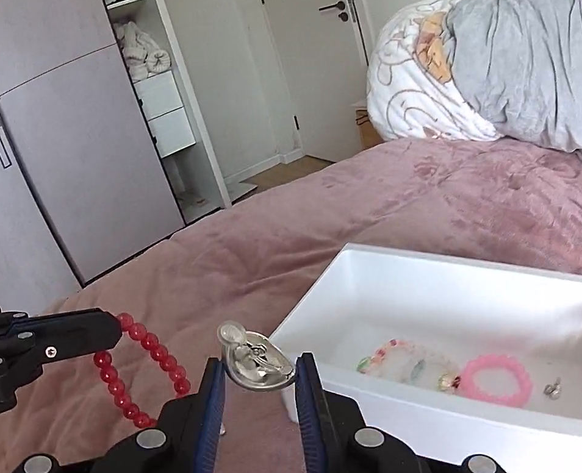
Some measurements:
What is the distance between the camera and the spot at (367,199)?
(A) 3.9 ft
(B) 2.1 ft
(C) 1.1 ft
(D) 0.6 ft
(B) 2.1 ft
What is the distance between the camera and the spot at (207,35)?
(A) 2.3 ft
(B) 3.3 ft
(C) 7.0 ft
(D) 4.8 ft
(C) 7.0 ft
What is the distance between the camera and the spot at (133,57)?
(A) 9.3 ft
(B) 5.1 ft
(B) 5.1 ft
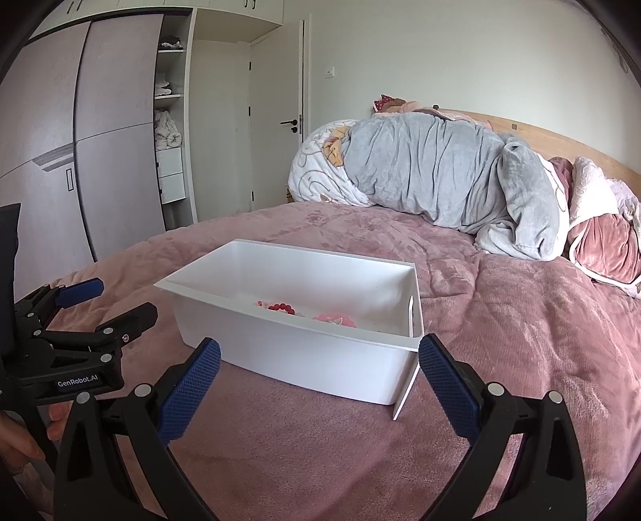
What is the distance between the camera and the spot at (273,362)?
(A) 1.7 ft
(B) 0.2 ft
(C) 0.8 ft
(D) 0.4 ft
(C) 0.8 ft
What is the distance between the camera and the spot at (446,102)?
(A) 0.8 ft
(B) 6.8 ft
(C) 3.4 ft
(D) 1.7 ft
(C) 3.4 ft
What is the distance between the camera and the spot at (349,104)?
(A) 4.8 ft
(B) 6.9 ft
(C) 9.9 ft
(A) 4.8 ft
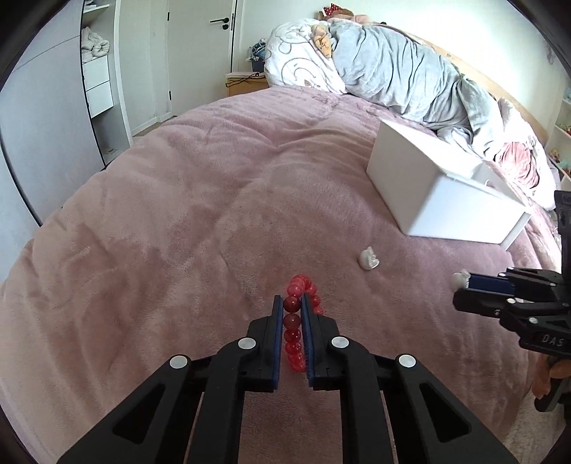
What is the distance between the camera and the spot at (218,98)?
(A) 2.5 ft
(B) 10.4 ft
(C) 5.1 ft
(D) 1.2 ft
(C) 5.1 ft
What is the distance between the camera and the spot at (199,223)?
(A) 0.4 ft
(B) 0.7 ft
(B) 0.7 ft
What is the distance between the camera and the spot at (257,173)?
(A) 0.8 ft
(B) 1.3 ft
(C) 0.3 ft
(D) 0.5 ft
(A) 0.8 ft
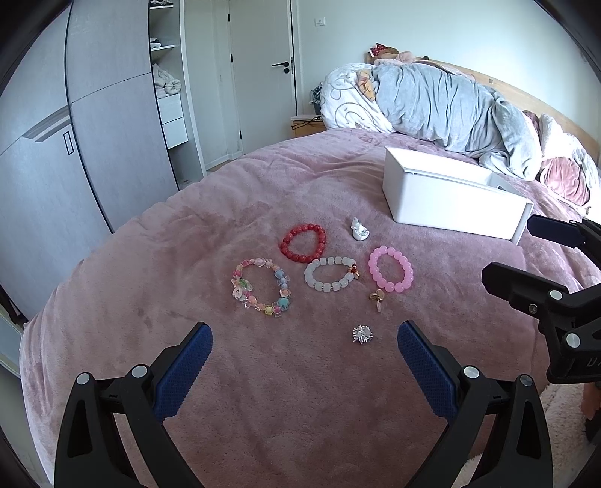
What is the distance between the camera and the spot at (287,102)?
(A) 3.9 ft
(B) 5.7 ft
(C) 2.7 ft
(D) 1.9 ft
(B) 5.7 ft
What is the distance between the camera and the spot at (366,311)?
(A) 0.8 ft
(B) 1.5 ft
(A) 0.8 ft
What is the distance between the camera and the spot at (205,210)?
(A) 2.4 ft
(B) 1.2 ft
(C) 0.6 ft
(B) 1.2 ft
